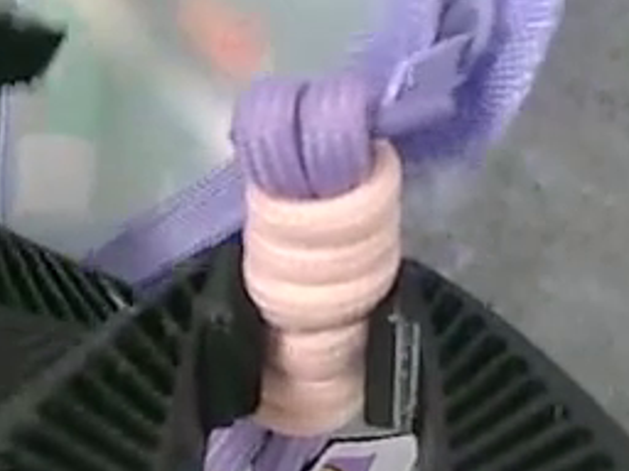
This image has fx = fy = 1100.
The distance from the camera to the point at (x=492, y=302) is 32.0 centimetres.
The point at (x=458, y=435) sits 10.3 centimetres from the camera.
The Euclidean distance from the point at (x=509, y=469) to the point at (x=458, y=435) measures 0.7 centimetres.
